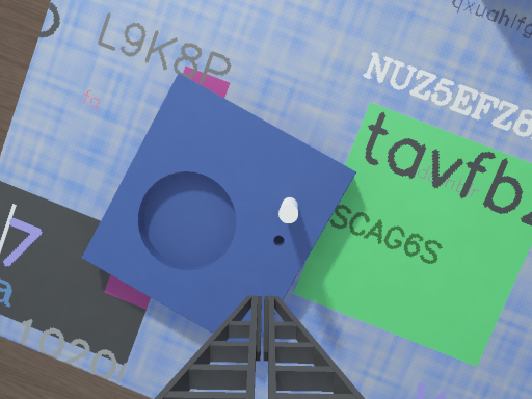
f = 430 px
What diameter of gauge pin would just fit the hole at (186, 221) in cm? 5 centimetres.
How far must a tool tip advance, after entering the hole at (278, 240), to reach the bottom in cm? 1 centimetre.
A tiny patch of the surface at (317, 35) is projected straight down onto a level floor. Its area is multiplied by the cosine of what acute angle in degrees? 0°.
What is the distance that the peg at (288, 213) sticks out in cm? 4 centimetres.
